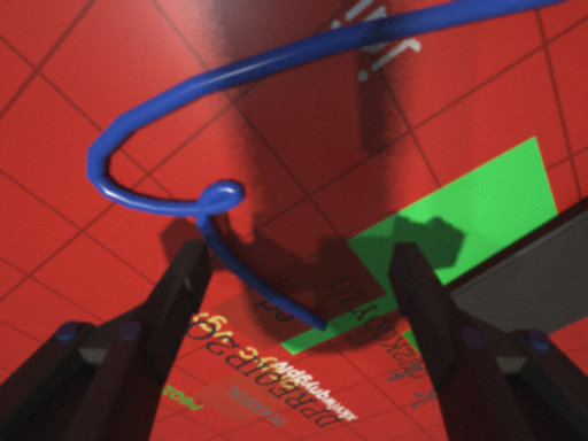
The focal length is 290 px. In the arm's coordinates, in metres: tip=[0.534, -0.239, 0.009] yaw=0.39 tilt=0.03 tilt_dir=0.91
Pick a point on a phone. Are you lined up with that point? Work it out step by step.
Phone: at (532, 278)
Spot straight below the gripper: (298, 216)
Error right in the picture ≈ 0.114 m
Error up in the picture ≈ -0.031 m
Picture right, in the arm's axes = (cos(yaw), sin(yaw)) = (cos(0.39), sin(0.39)) = (0.925, 0.380)
Picture up, in the arm's axes = (-sin(yaw), cos(yaw)) = (-0.380, 0.925)
Move = error right × picture right + error up × picture up = 0.114 × (0.925, 0.380) + (-0.031) × (-0.380, 0.925) = (0.117, 0.015) m
Goal = tip + move = (0.534, -0.239) + (0.117, 0.015) = (0.651, -0.224) m
Distance to move = √(0.117² + 0.015²) = 0.118 m
Lined up (within 0.02 m)? 0.118 ≥ 0.02, so no
